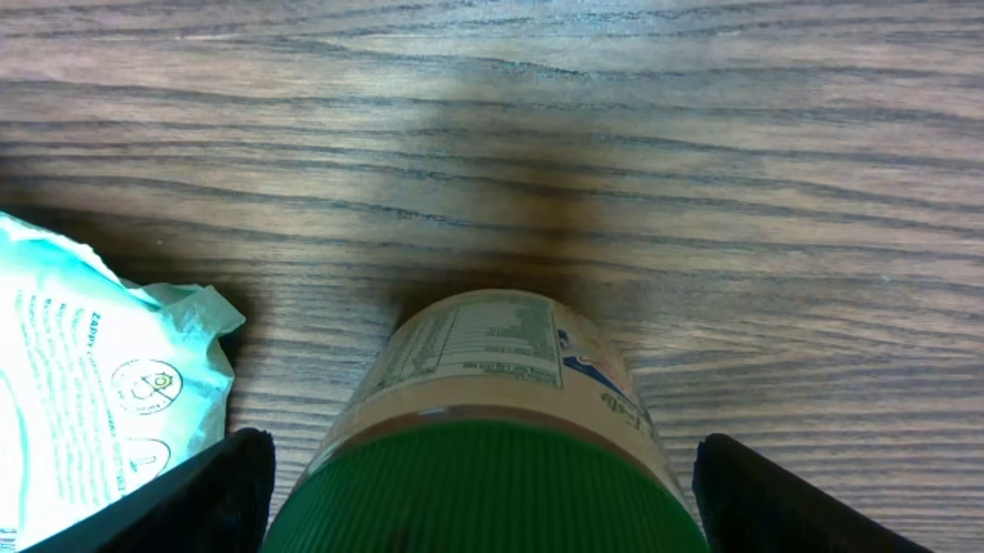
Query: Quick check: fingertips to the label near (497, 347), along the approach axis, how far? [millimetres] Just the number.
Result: 5
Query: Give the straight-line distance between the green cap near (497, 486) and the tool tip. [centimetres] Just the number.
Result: 3.5
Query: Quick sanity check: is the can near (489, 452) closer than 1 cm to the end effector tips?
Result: No
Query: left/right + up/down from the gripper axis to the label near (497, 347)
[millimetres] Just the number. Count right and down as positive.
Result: (2, -21)
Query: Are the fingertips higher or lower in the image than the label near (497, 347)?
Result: Lower
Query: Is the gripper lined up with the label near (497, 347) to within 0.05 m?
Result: Yes
